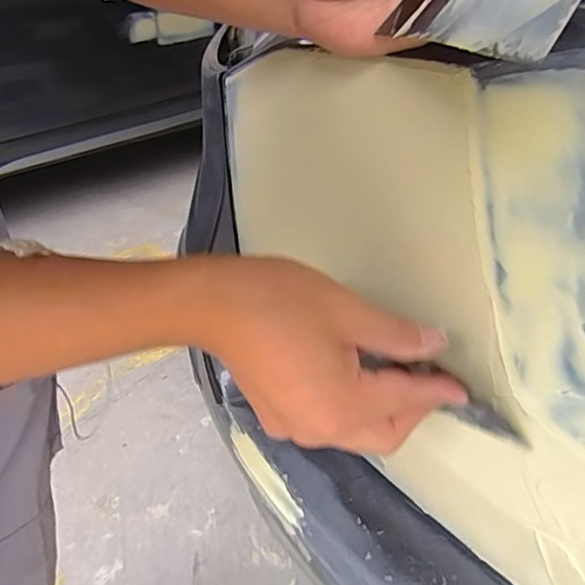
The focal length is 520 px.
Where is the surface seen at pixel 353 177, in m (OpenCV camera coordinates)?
(0.040, -0.075, 0.318)

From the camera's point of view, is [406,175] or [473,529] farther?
[473,529]

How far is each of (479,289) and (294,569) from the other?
87.5cm

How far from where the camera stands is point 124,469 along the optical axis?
3.921 ft

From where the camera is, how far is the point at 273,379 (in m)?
0.253

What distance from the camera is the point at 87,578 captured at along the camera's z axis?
3.350 ft

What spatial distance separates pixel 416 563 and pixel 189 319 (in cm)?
27.9

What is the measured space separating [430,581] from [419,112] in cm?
32.6

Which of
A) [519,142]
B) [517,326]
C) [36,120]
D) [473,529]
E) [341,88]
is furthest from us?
[36,120]

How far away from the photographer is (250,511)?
3.660ft

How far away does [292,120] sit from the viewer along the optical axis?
359 millimetres

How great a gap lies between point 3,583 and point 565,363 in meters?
0.583

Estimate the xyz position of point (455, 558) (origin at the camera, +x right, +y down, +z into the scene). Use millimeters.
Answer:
(119, 183, 409)

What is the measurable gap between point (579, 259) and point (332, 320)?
0.419 ft

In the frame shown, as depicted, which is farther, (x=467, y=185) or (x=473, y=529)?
(x=473, y=529)

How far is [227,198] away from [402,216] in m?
0.238

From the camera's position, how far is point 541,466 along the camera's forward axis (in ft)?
0.970

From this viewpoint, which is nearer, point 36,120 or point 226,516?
point 226,516

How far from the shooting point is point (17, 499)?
1.863 feet

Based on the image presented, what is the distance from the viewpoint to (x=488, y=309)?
0.280 m

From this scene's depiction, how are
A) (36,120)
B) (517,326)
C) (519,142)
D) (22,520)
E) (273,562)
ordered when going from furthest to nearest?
(36,120)
(273,562)
(22,520)
(517,326)
(519,142)

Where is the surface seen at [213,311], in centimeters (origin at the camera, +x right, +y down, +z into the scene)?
(-3.6, 0.5, 24.9)

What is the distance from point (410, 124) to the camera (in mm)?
274
